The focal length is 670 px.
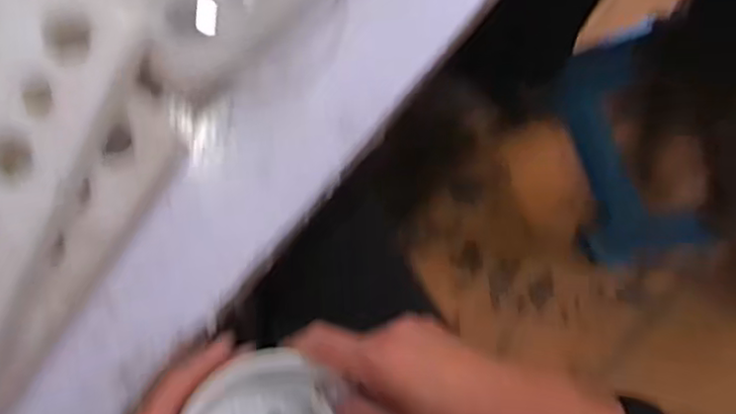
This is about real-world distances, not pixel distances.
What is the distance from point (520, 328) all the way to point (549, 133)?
34.0 centimetres

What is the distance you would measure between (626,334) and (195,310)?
992 millimetres

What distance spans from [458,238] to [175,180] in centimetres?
84.6

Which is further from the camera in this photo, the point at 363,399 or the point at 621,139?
the point at 621,139

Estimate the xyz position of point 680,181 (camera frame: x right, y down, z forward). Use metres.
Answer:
(0.538, -0.041, 1.235)

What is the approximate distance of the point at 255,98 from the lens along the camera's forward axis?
406mm

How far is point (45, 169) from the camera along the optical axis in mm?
323

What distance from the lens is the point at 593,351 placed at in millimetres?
1212

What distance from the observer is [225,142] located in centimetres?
40.3

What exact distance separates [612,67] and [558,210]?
30.5cm

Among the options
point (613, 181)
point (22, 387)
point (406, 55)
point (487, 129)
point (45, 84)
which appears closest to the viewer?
point (45, 84)

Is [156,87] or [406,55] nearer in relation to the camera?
[156,87]

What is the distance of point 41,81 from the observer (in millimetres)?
323

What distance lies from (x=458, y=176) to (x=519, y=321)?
0.880ft

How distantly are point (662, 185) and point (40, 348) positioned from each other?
1.15 metres

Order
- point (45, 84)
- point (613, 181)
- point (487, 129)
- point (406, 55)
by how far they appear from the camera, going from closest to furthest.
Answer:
point (45, 84), point (406, 55), point (613, 181), point (487, 129)

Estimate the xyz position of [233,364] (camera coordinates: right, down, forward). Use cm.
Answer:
(-7.8, 9.1, 37.8)

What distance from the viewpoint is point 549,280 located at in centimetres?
120.3

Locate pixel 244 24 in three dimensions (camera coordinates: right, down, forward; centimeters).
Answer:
(-6.9, -10.0, 36.7)

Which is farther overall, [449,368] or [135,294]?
[135,294]

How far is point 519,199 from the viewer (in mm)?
1211

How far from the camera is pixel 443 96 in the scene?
1153 mm

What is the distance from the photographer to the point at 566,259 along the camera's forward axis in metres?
1.21
